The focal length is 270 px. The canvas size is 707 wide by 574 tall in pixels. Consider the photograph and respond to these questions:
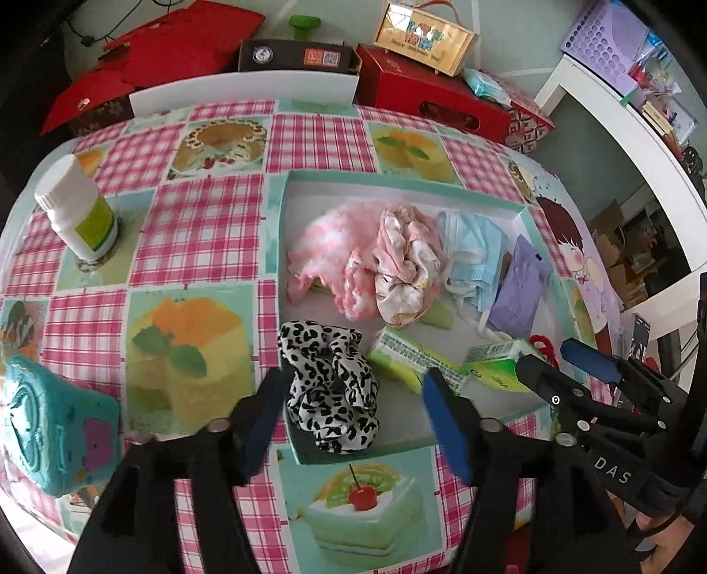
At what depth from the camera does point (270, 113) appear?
27.9cm

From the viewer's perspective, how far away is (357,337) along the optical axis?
0.534 ft

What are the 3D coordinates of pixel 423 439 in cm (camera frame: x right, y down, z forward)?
(5.2, 10.0, 17.7)

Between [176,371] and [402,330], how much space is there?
173 millimetres

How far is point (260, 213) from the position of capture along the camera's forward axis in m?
0.22

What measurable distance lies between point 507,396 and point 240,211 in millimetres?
294

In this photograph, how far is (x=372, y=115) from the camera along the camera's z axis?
0.32 m

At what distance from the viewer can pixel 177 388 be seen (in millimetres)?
158

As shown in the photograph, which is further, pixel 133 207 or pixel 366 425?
pixel 133 207

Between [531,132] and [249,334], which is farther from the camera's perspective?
[531,132]

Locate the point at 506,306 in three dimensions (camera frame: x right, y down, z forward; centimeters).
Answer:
(13.6, 0.3, 21.2)

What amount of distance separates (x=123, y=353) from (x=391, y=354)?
0.20 meters

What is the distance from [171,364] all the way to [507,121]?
706 mm

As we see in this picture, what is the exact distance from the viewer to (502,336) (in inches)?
8.60

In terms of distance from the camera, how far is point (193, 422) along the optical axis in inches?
6.00

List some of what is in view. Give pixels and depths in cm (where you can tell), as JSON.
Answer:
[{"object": "teal plush", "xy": [53, 424]}, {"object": "leopard scrunchie", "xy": [332, 389], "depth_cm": 14.9}]

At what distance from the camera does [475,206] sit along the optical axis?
274 millimetres

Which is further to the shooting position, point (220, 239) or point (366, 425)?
point (220, 239)
